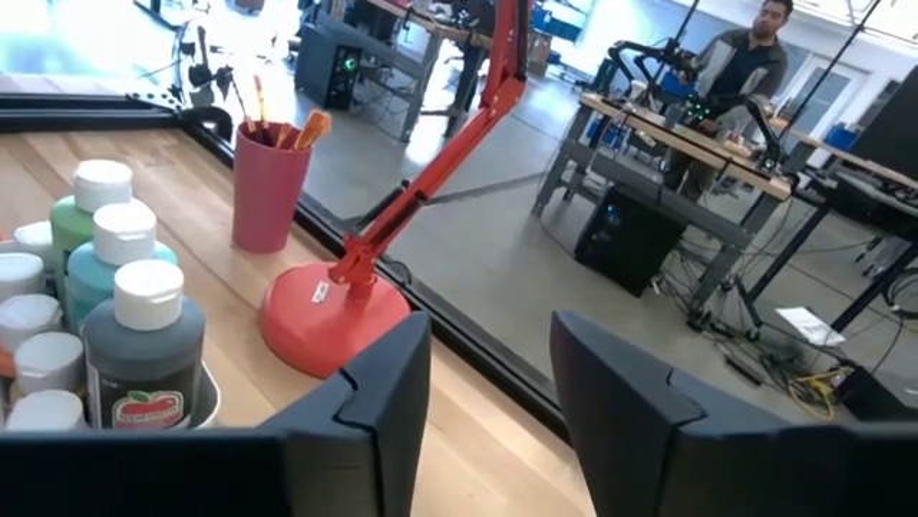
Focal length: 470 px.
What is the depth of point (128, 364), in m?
0.211
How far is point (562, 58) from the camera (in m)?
4.710
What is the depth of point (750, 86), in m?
2.747
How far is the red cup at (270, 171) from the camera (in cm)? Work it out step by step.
True size ~ 14.1 cm
Edges: (263, 253), (275, 124)
Size in pixels = sqrt((275 - 263)**2 + (253 - 124)**2) = 130 px
Depth = focal length * true size / size in pixels = 470 * 14.1 / 130 = 51.0 cm
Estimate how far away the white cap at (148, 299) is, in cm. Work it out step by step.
True size ~ 3.3 cm
Edges: (148, 260), (148, 331)
Size in pixels = 331 - 260 = 71 px
Depth = focal length * true size / size in pixels = 470 * 3.3 / 71 = 21.8 cm
